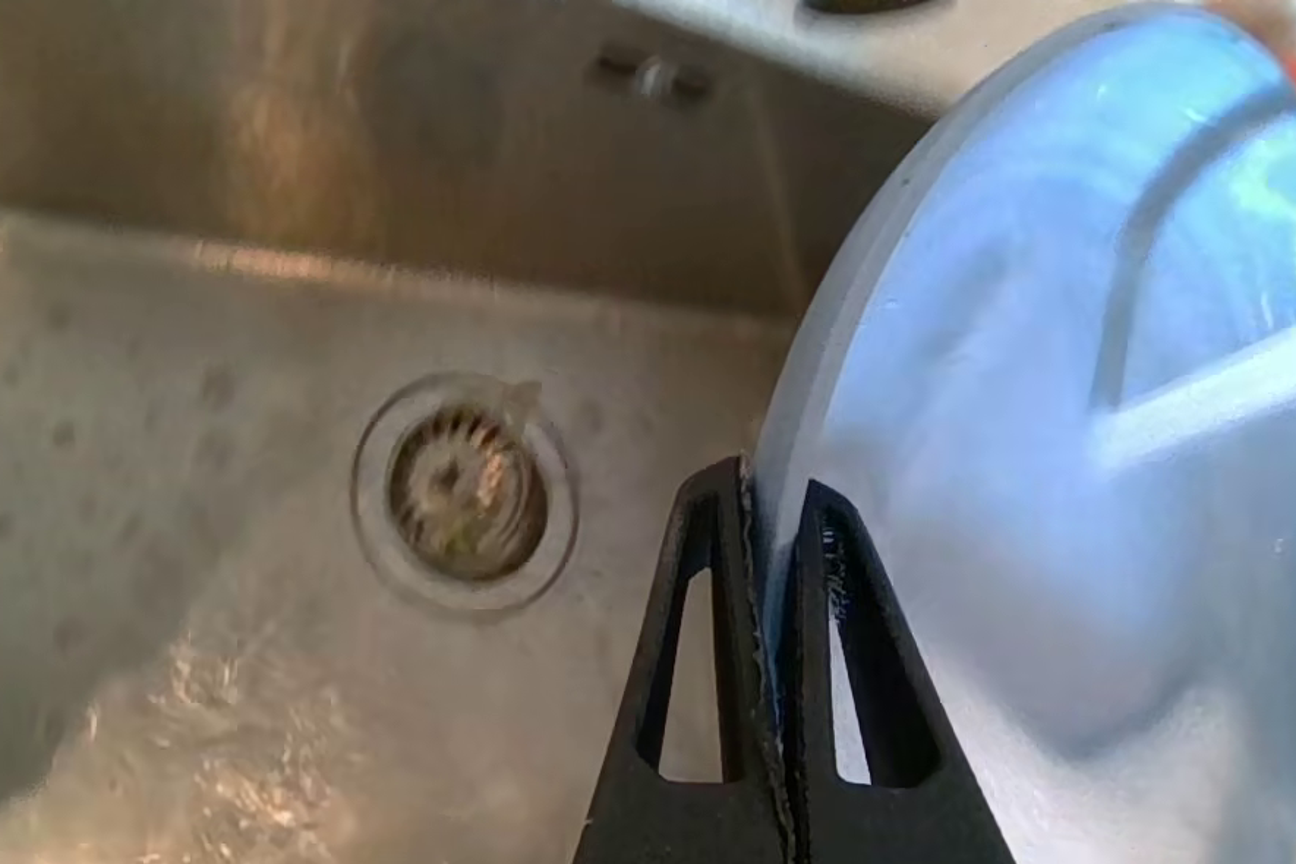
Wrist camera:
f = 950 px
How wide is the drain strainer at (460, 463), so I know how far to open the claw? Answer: 112 mm
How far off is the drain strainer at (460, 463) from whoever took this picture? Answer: 457 mm
